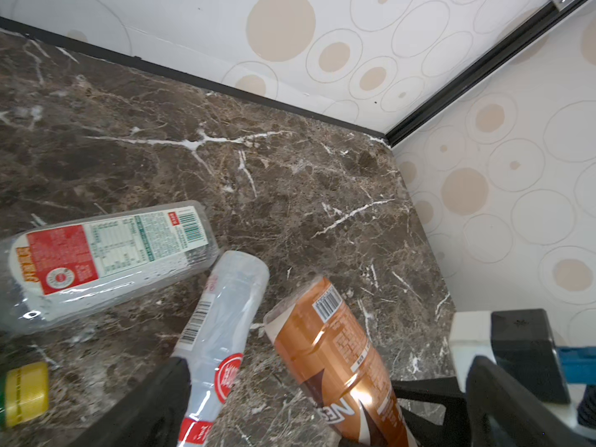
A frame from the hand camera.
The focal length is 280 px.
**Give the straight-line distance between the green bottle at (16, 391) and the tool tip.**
Approximately 195 millimetres.

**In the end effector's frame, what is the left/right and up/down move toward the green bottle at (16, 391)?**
Left 178 millimetres; down 69 millimetres.

